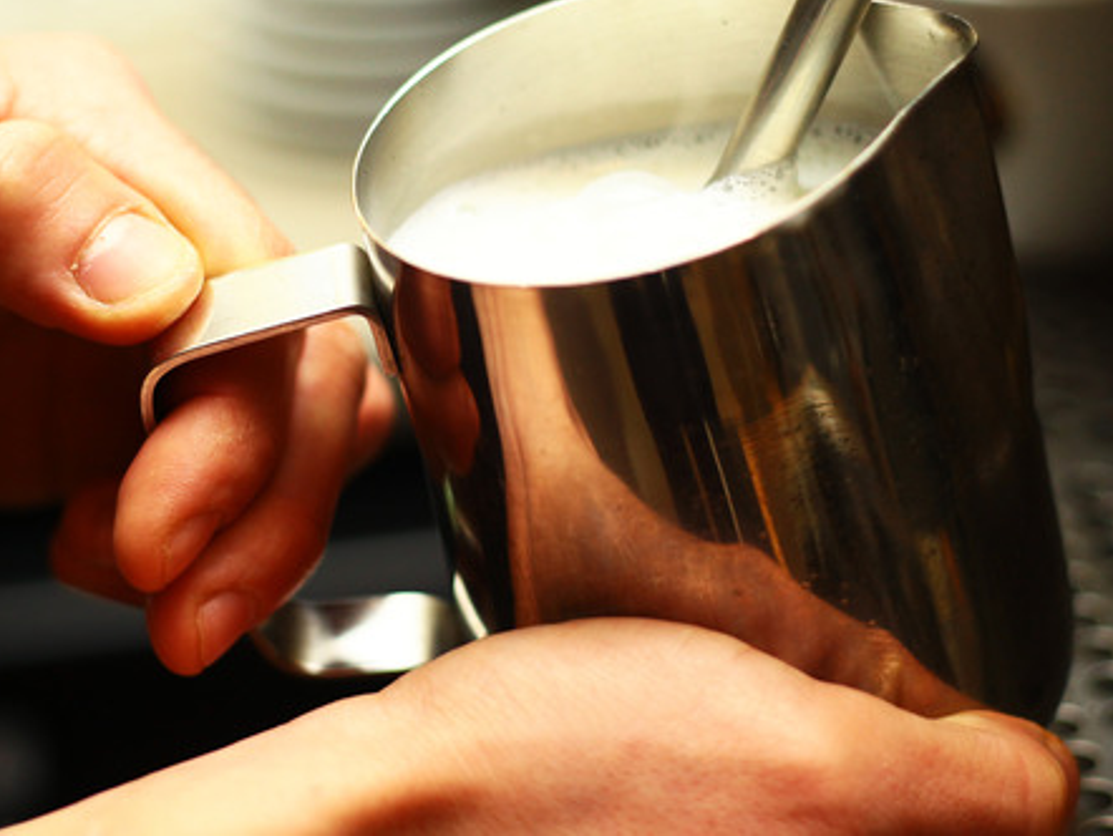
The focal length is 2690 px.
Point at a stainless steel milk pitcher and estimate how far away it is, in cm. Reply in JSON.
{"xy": [711, 368], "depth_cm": 33.1}
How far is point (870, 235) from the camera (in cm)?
33.1
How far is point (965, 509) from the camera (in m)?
0.35
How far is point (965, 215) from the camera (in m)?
0.34
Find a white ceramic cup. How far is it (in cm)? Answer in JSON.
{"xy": [1076, 21], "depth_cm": 50.5}
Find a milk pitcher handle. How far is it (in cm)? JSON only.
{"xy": [268, 318], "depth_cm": 36.0}
